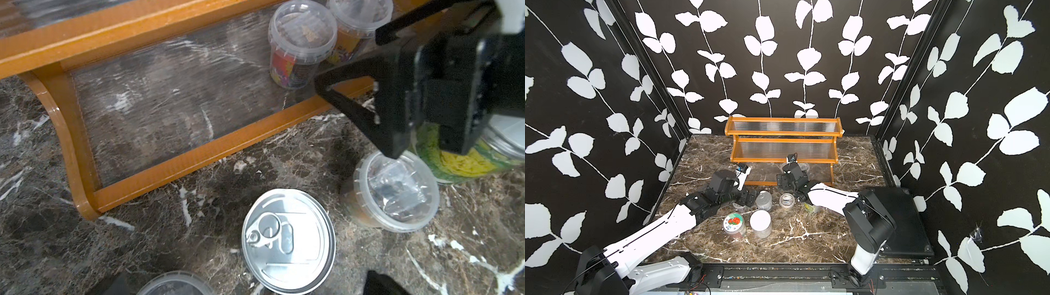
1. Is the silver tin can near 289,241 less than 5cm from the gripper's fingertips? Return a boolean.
False
